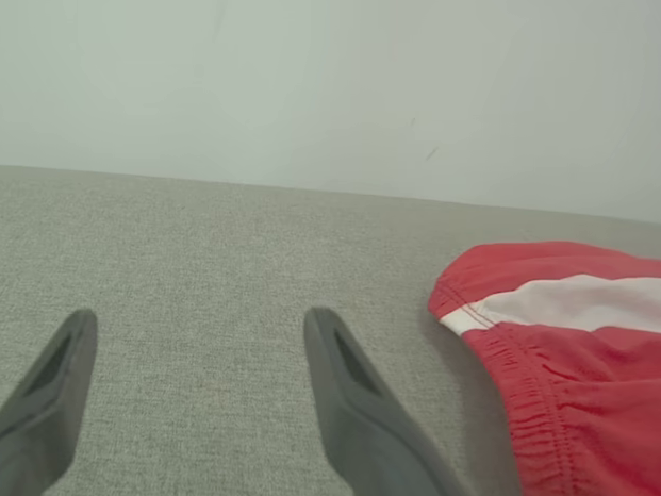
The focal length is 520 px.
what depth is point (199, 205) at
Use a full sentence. In camera coordinates, point (199, 205) has a depth of 15.5 inches.
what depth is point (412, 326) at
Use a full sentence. In camera coordinates, point (412, 326) has a depth of 11.6 inches.
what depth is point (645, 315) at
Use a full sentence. In camera coordinates, point (645, 315) has a depth of 11.6 inches.
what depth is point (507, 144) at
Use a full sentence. In camera coordinates, point (507, 144) has a depth of 27.5 inches.
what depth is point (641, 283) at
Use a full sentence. In camera coordinates, point (641, 283) has a depth of 11.9 inches.
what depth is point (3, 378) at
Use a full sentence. In camera coordinates, point (3, 378) has a depth of 7.9 inches.
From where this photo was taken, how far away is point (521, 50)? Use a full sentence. Looking through the camera, point (521, 50) is about 25.7 inches away.
